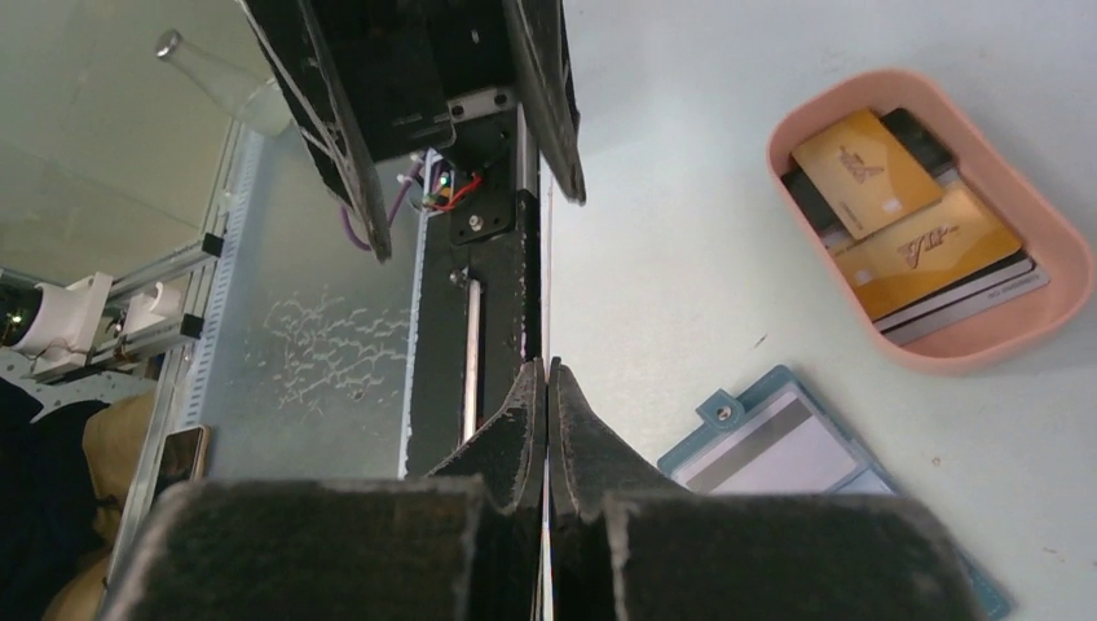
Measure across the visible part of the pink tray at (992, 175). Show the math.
Real span ≈ 19.2 cm
Edge pixels: (803, 104), (1030, 345)
Span in the image = sqrt((1030 - 803)^2 + (345 - 104)^2) = 331 px
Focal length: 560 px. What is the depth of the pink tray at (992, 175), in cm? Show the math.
Distance from the camera = focal length * real span / span in the image = 560 * 19.2 / 331 = 32.5 cm
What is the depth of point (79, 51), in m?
0.873
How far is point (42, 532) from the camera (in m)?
0.800
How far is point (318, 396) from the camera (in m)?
0.567
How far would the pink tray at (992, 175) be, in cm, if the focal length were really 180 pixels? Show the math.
Distance from the camera = focal length * real span / span in the image = 180 * 19.2 / 331 = 10.4 cm
